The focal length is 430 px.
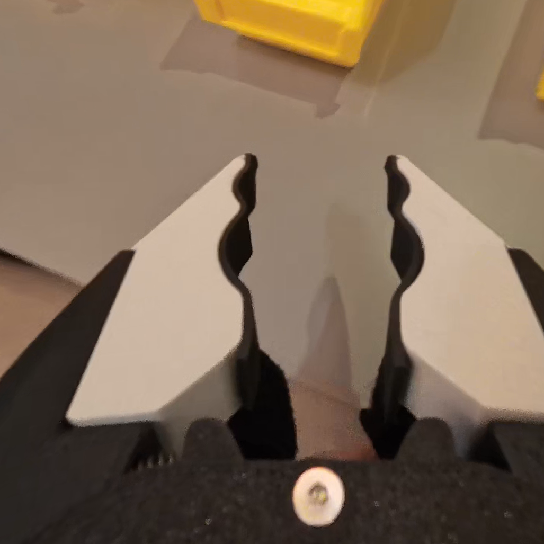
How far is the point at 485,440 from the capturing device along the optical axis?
0.212ft

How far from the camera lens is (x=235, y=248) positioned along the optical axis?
0.339 ft

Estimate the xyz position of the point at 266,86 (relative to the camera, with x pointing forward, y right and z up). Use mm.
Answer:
(246, -2, 116)

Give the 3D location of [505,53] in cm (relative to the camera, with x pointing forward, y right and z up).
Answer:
(23.2, 14.8, 14.0)

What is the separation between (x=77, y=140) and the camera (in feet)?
0.827

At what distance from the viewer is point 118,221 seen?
9.28 inches

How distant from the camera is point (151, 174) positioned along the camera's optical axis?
0.789ft

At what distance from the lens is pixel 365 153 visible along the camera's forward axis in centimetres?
22.7

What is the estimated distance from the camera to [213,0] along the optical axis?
215 mm

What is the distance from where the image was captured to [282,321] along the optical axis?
212mm

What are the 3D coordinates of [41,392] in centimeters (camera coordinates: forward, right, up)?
(7.4, -3.4, -1.6)

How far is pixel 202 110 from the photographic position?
0.247 metres
